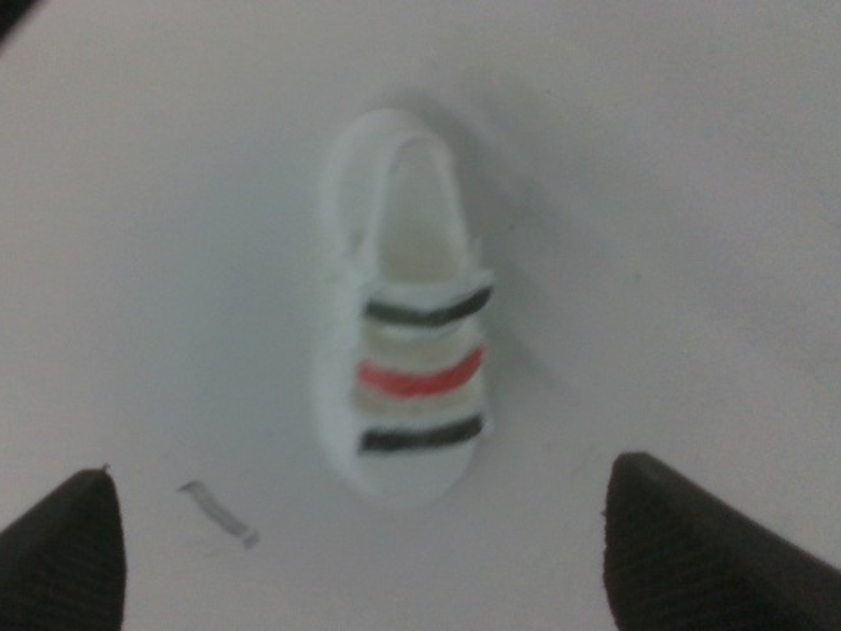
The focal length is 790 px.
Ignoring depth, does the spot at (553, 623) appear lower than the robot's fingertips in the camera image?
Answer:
yes
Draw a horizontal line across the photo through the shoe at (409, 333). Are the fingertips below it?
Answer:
yes
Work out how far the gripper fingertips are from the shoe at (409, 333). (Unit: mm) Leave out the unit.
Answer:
115
